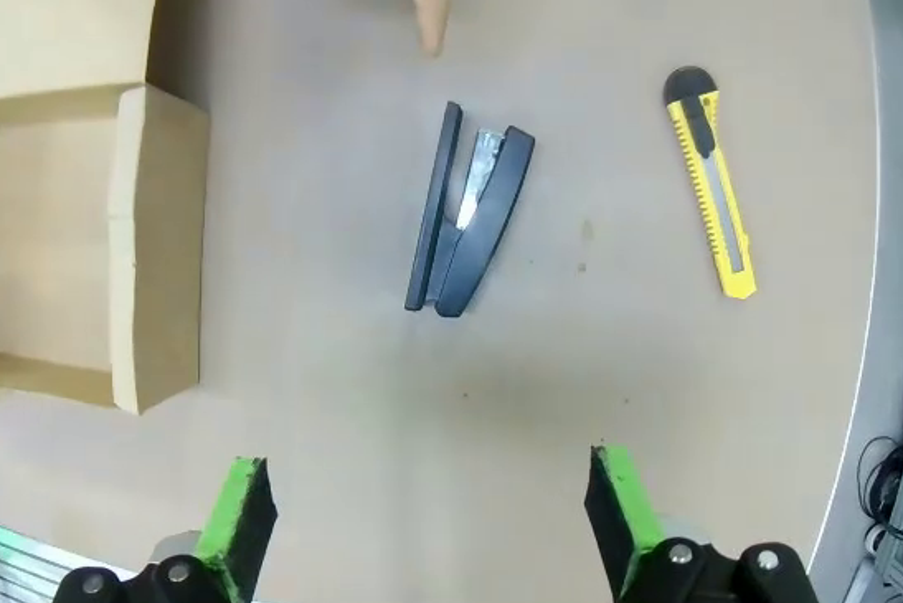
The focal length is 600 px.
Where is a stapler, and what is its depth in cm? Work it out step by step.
Location: (466, 210)
Opposite edges: (442, 316), (489, 130)
Size in the image = √((489 − 442)² + (316 − 130)²) = 192 px
Real size ≈ 10.9 cm
Distance = focal length × real size / size in the image = 600 × 10.9 / 192 = 34.1 cm
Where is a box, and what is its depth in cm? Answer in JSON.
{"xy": [156, 251], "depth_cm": 31.8}
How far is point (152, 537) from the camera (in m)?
0.406
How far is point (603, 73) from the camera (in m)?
0.335
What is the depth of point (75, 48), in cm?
28.6
